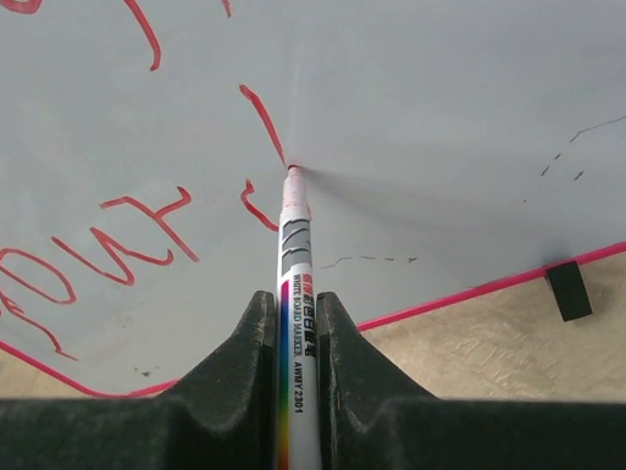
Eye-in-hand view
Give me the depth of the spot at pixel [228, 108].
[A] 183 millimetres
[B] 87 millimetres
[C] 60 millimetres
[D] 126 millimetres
[A] 183 millimetres
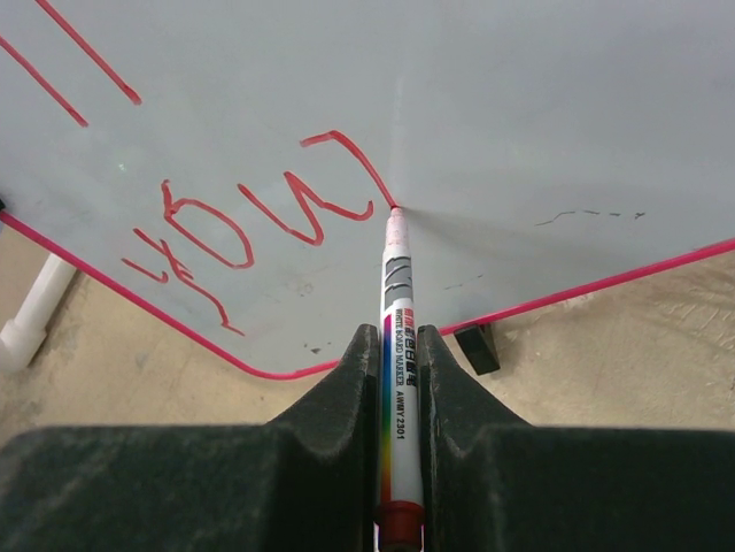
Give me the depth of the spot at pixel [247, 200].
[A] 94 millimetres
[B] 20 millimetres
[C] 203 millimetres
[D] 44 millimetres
[C] 203 millimetres
